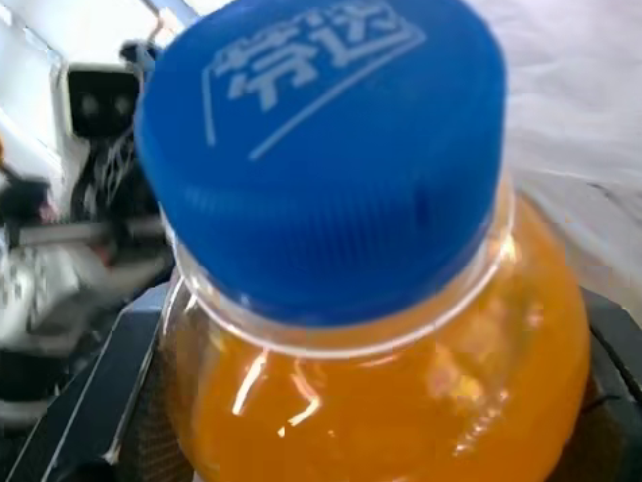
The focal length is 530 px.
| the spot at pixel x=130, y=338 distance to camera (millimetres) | 70 |
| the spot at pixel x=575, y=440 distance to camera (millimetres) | 69 |
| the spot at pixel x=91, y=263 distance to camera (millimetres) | 279 |
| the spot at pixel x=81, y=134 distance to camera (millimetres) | 261 |
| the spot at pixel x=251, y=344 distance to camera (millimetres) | 59 |
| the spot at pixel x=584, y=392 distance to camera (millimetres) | 67 |
